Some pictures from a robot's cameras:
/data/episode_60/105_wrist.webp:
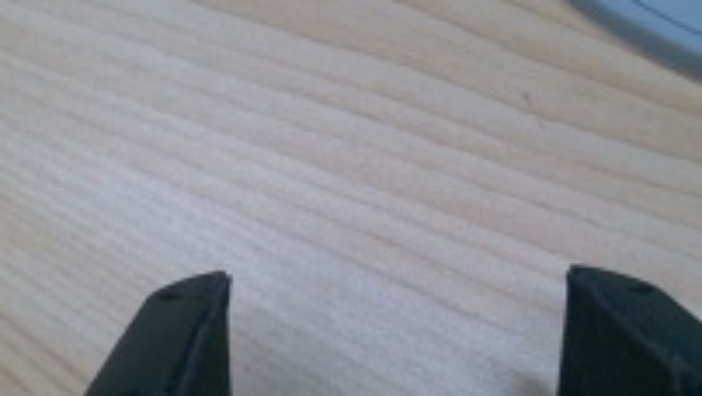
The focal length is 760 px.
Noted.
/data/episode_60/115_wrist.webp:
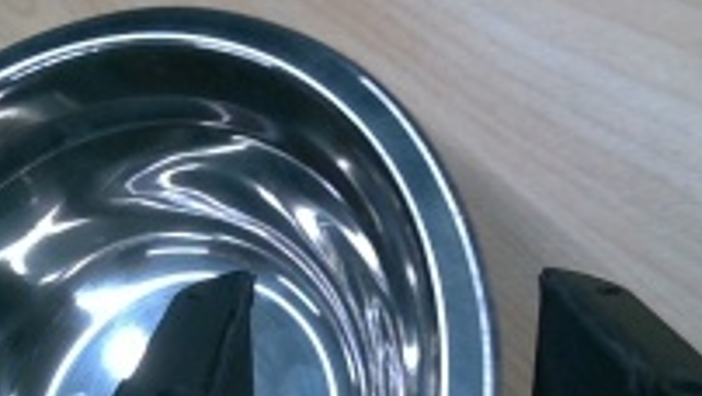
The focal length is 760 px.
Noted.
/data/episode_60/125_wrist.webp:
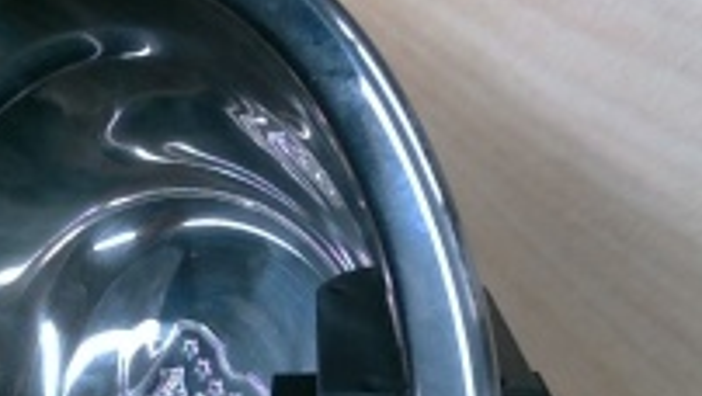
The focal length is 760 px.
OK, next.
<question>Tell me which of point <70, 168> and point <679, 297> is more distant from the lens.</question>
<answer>Point <70, 168>.</answer>
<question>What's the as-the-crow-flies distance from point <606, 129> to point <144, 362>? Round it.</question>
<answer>11 centimetres.</answer>
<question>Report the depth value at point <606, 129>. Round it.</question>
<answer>15 centimetres.</answer>
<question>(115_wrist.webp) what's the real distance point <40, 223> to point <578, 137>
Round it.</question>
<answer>11 centimetres.</answer>
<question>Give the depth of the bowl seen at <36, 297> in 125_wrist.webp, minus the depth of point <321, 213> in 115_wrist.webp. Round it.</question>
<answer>3 centimetres.</answer>
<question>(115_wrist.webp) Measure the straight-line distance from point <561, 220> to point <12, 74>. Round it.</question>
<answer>11 centimetres.</answer>
